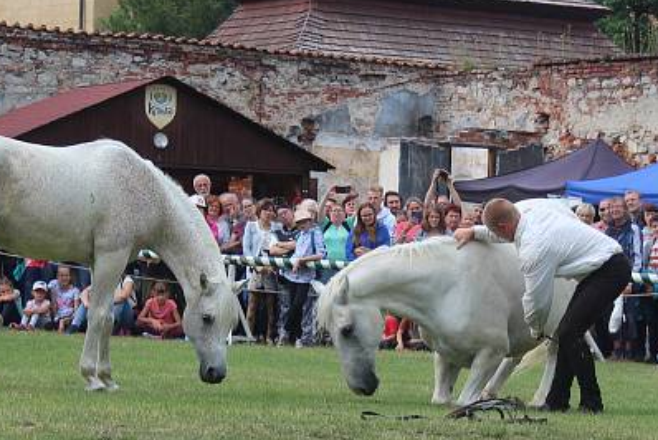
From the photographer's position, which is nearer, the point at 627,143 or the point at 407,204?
the point at 407,204

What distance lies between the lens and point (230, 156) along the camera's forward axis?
3609 cm

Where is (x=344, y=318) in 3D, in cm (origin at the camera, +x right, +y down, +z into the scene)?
(12, 76, 1658)

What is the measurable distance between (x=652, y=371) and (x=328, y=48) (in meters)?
27.9

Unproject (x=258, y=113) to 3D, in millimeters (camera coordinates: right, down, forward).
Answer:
(-1306, -1980, 40224)

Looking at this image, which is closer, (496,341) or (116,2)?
(496,341)

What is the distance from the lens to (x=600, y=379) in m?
20.9

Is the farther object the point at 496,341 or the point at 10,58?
the point at 10,58

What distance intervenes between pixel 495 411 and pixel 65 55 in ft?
77.3

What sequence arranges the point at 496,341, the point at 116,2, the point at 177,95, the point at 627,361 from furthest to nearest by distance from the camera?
the point at 116,2, the point at 177,95, the point at 627,361, the point at 496,341

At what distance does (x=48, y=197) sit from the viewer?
17028 millimetres

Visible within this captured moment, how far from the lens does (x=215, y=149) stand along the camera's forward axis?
35907 millimetres

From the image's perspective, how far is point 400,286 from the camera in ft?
54.2

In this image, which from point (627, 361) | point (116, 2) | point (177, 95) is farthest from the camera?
point (116, 2)

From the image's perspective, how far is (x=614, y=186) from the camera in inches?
1177

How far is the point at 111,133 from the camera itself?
34.7 metres

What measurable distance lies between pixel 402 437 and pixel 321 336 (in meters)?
13.0

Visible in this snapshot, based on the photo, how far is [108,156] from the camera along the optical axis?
56.6 ft

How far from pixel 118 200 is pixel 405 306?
248cm

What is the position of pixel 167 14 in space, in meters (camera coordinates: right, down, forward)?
(-4.97, -6.34, 66.83)

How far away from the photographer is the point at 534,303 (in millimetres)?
15954

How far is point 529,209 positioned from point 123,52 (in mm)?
23387

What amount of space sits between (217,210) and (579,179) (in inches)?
262
